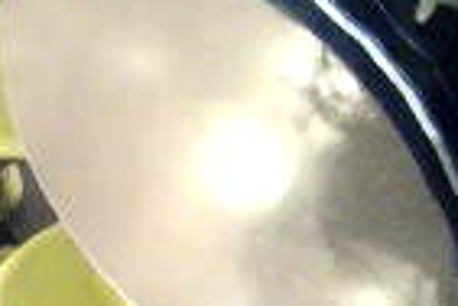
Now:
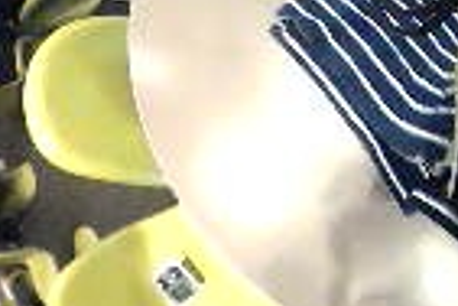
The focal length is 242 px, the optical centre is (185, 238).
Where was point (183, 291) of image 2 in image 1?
hidden
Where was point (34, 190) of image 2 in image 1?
[21, 191]
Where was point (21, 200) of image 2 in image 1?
[9, 202]
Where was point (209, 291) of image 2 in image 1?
hidden
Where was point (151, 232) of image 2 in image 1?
hidden
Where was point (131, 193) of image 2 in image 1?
hidden
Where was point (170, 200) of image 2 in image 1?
hidden
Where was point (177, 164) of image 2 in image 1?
[23, 113]
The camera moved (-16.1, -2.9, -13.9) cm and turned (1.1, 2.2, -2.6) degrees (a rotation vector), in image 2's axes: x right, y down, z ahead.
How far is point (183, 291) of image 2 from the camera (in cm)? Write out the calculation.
Match in image 1: hidden, so can't triangulate
Depth by eye ≈ 80.6 cm
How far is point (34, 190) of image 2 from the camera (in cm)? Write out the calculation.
Match in image 1: (21, 191)
Lens distortion: too large to triangulate
Depth by eye ≈ 224.1 cm
